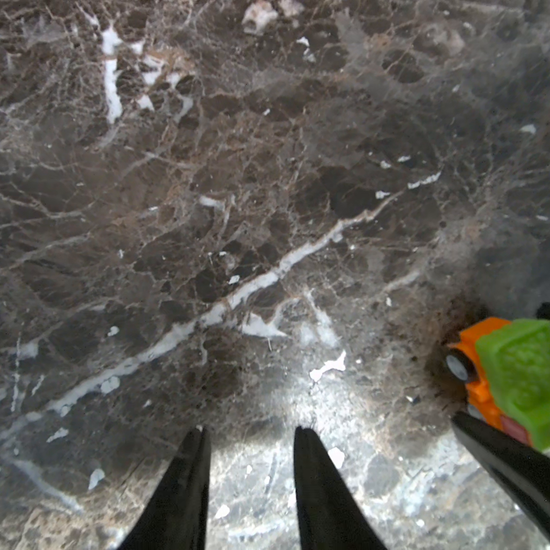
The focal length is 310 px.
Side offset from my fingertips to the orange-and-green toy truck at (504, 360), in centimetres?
Looks like 9.3 cm to the right.
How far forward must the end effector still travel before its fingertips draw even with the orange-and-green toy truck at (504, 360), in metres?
0.024 m from the fingertips.
